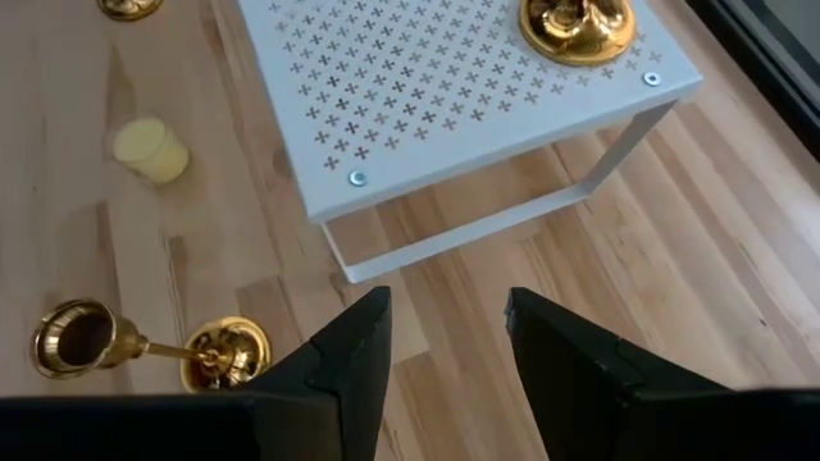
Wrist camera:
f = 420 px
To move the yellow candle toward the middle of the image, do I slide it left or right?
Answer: right
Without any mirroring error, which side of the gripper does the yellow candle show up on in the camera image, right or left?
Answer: left
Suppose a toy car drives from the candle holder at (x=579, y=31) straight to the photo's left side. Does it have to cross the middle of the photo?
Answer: yes
